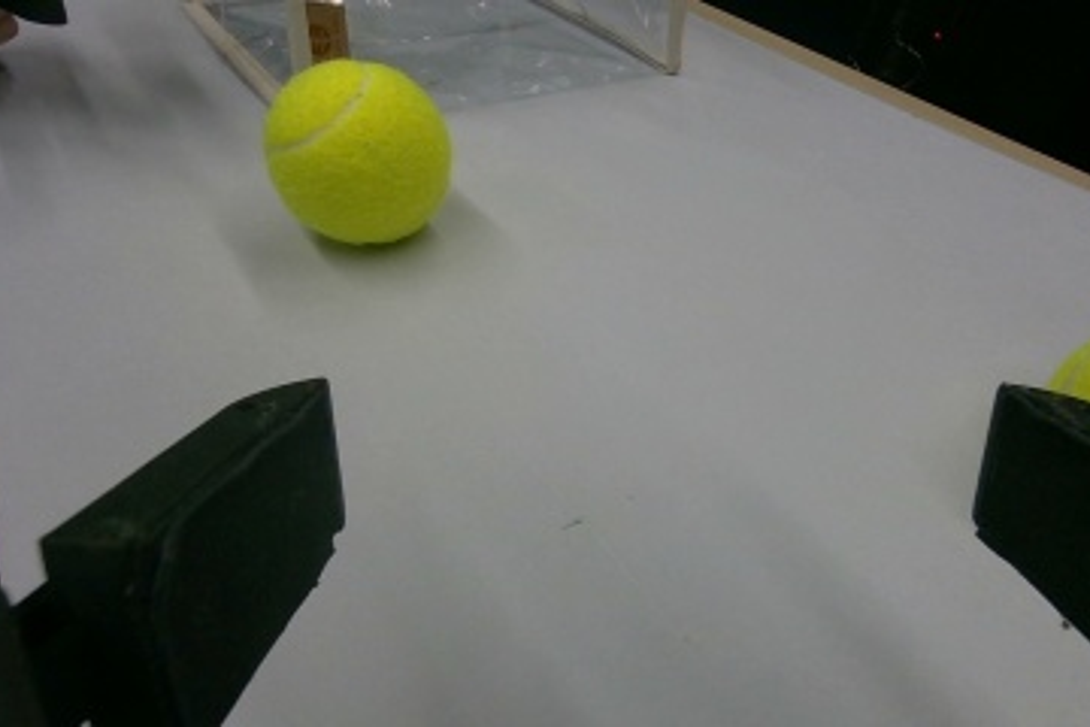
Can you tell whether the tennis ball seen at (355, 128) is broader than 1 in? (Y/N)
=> Y
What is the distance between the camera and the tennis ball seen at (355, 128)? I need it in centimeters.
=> 21.8
